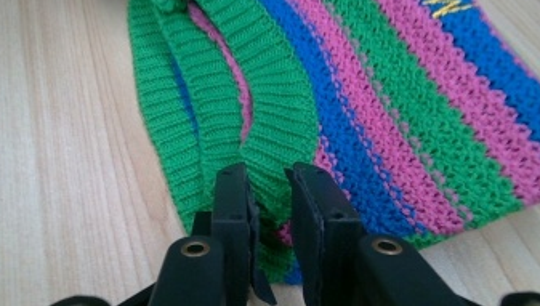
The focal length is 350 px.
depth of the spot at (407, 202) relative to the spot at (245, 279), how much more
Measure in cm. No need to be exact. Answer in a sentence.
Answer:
That's about 3 cm.
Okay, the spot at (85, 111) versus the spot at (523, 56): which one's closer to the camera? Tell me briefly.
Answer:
the spot at (85, 111)
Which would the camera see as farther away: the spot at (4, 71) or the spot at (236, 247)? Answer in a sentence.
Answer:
My answer is the spot at (4, 71).
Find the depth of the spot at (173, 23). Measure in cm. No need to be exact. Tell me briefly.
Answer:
Roughly 15 cm from the viewpoint.
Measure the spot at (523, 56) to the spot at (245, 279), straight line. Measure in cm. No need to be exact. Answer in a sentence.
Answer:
They're about 18 cm apart.
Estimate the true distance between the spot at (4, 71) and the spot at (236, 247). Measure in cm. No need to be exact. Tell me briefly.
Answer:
Roughly 14 cm.
